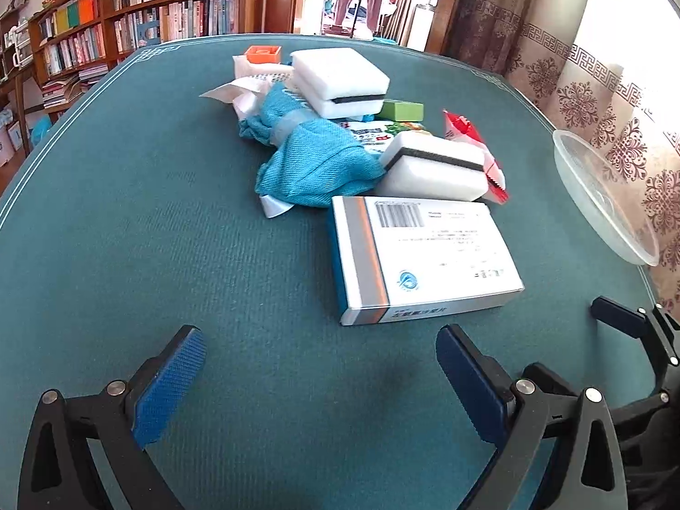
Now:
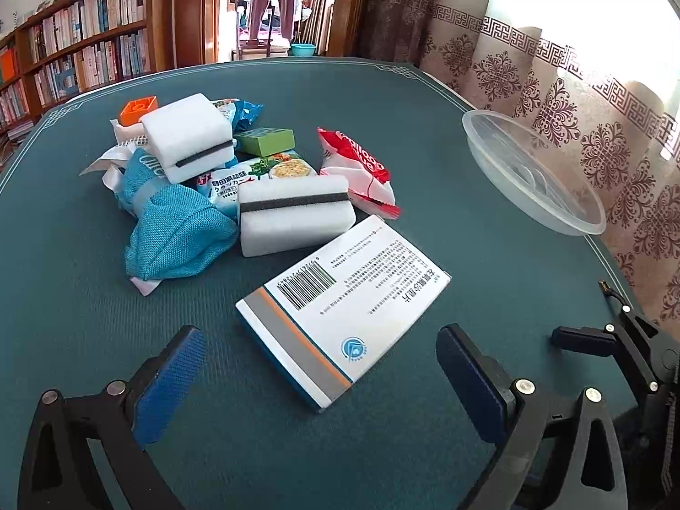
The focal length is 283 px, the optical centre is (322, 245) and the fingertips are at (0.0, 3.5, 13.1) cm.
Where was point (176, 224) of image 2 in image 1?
[331, 151]
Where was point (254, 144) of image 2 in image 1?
[388, 108]
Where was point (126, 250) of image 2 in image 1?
[265, 167]
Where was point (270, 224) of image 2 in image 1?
[424, 172]
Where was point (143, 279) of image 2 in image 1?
[281, 197]
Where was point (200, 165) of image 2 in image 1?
[351, 109]
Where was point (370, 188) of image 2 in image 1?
[490, 170]
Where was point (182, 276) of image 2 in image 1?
[315, 205]
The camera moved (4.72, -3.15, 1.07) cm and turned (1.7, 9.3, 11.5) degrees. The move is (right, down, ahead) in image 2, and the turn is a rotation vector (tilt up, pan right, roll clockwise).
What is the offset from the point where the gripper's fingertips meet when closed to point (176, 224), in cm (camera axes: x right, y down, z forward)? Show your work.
In image 1: (331, 151)
Lens distortion: too large to triangulate
Depth ≈ 13.0 cm
Right of the camera ≈ -7.4 cm
Down from the camera ≈ -1.1 cm
Offset = (right, down, depth) - fingertips = (-7.4, -1.1, 13.0) - (0.0, 3.5, 13.1) = (-7.4, -4.6, -0.1) cm
Between the fingers? no
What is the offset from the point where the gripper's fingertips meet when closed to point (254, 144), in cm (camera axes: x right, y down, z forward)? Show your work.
In image 1: (388, 108)
Lens distortion: too large to triangulate
Depth ≈ 19.3 cm
Right of the camera ≈ -5.0 cm
Down from the camera ≈ -7.4 cm
Offset = (right, down, depth) - fingertips = (-5.0, -7.4, 19.3) - (0.0, 3.5, 13.1) = (-5.0, -10.9, 6.2) cm
Between the fingers? no
